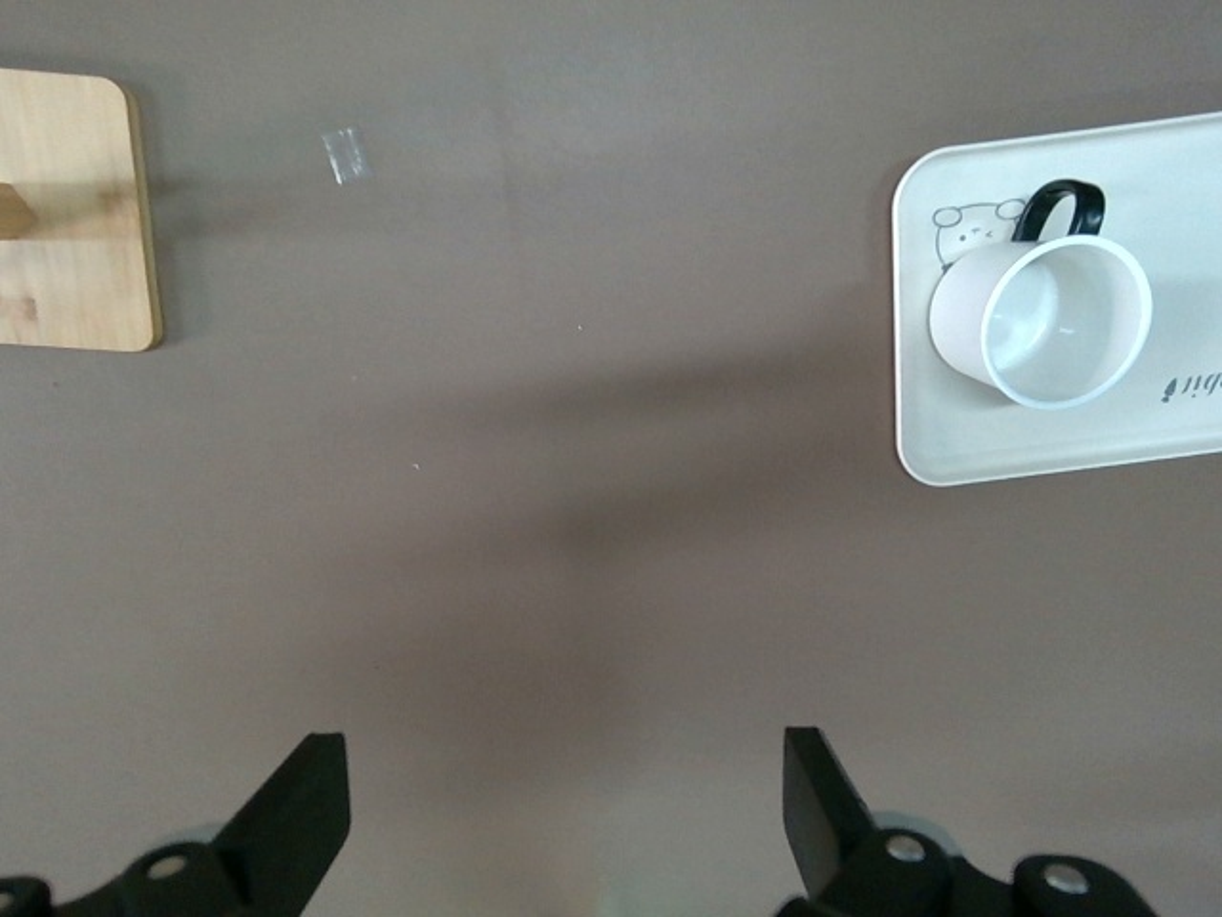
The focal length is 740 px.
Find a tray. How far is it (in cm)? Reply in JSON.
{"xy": [961, 434], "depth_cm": 50.8}
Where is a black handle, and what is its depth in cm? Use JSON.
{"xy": [1089, 199], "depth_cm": 40.2}
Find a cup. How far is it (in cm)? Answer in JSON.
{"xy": [1041, 319], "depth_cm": 48.9}
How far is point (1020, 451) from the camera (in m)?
0.513
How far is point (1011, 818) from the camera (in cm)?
60.8
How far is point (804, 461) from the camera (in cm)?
51.4
